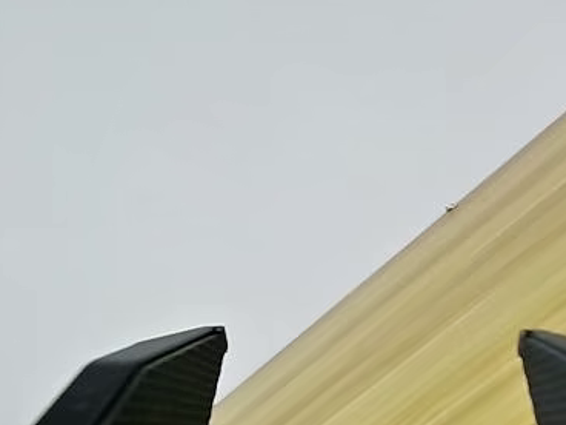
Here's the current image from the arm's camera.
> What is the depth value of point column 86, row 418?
6.2 centimetres
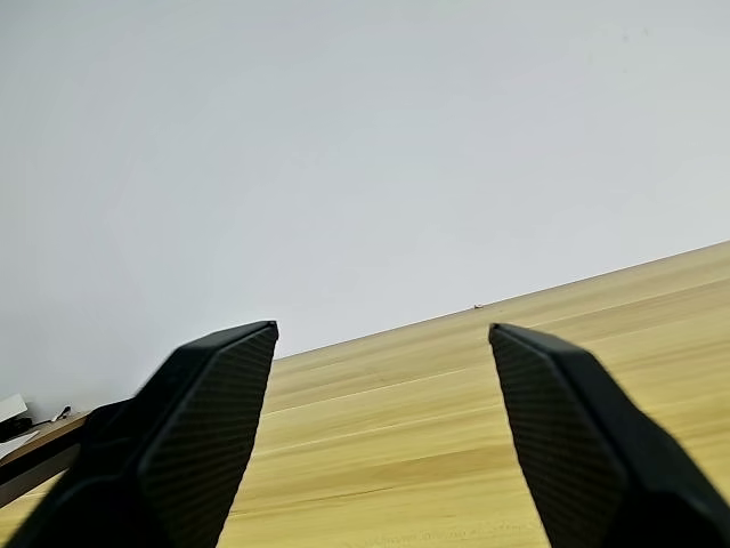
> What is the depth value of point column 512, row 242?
74.6 centimetres
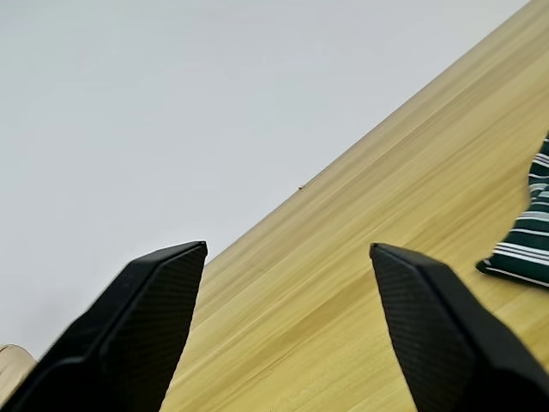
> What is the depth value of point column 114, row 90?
68.5 centimetres
